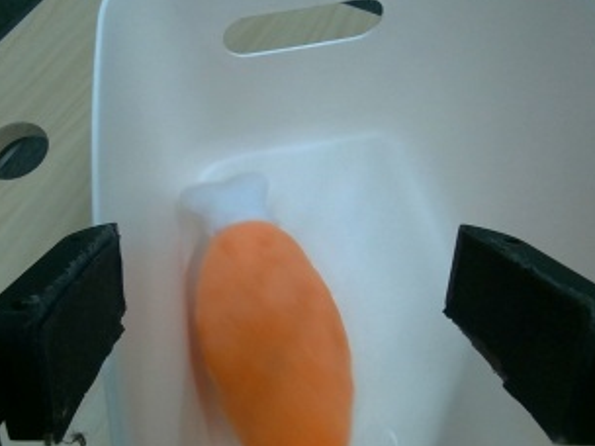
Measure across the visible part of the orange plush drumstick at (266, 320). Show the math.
Actual size ≈ 7.3 cm
Edge pixels: (197, 338), (334, 304)
Apparent size = √((334 - 197)² + (338 - 304)²) = 141 px
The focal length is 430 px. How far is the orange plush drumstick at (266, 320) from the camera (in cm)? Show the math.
Distance = focal length × actual size / apparent size = 430 × 7.3 / 141 = 22.3 cm
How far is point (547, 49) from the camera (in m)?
0.183
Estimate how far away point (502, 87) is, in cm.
21.2
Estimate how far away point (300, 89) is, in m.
0.254
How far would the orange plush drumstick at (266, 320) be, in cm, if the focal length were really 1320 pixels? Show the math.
Distance = focal length × actual size / apparent size = 1320 × 7.3 / 141 = 68.3 cm
